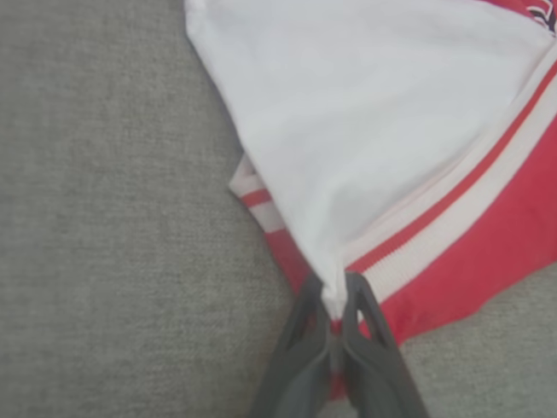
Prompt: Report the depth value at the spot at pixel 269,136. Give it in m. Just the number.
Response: 0.120

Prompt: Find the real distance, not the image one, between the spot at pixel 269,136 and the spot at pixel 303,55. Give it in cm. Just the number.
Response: 3.3

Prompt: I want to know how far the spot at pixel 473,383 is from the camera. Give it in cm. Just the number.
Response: 11.2

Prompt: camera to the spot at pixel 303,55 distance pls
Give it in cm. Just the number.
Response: 13.6

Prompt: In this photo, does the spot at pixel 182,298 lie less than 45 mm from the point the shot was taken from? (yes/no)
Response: No

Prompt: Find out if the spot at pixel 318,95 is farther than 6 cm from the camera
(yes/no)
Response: Yes

